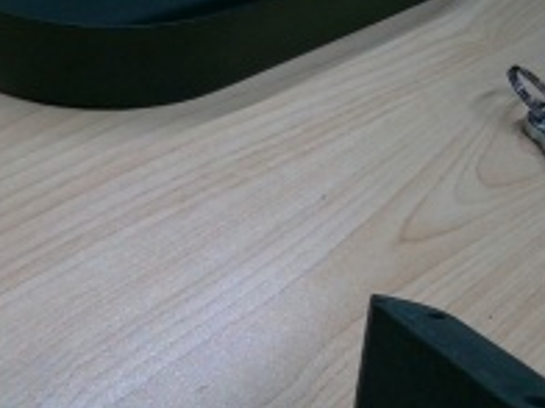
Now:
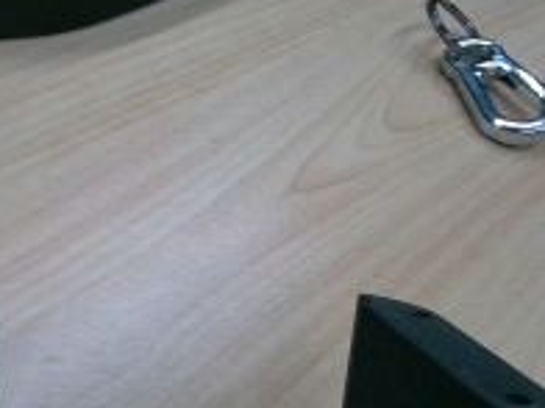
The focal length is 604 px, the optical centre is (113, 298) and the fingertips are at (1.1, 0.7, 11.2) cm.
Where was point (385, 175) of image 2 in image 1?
[485, 226]
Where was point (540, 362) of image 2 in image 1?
out of view
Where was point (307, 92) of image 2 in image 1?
[402, 153]
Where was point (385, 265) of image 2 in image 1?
[495, 308]
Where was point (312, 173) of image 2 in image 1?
[418, 225]
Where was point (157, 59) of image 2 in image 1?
[263, 125]
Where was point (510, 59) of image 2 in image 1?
out of view
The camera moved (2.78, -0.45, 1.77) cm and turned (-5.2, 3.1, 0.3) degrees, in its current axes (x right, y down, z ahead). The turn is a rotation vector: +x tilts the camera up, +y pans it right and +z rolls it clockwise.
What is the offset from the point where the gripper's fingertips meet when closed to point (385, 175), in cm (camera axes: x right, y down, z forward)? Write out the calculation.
Match in image 1: (485, 226)
Lens distortion: small
Corrected for the turn = (485, 226) rotated by (5.2, -3.1, -0.3) degrees = (446, 171)
Disparity in x = 446 - 385 = 61 px
Pixels from centre = 446 - 113 = 333 px
Depth = (focal length * move right - pixels from centre * move ahead) / disparity = (604 * 2.78 - 333 * 1.77) / 61 = (1679.12 - 589.41) / 61 = 1089.71 / 61 = 17.9 cm
Right of the camera = (x - centre x) * depth / focal length = (385 - 113) * 17.9 / 604 = 8.1 cm
Down from the camera = (y - centre y) * depth / focal length = (175 - 298) * 17.9 / 604 = -3.6 cm
From the fingertips = (right, down, depth) - fingertips = (8.1, -3.6, 17.9) - (1.1, 0.7, 11.2) = (7.0, -4.3, 6.7) cm
Would the fingertips close on that exact spot? no
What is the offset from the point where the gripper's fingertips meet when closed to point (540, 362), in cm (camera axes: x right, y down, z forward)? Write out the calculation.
Match in image 1: out of view, so can't triangulate
Depth by eye ≈ 13.8 cm
Right of the camera = (x - centre x) * depth / focal length = (540 - 113) * 13.8 / 604 = 9.8 cm
Down from the camera = (y - centre y) * depth / focal length = (362 - 298) * 13.8 / 604 = 1.5 cm
From the fingertips = (right, down, depth) - fingertips = (9.8, 1.5, 13.8) - (1.1, 0.7, 11.2) = (8.7, 0.8, 2.6) cm
Would the fingertips close on that exact spot? no
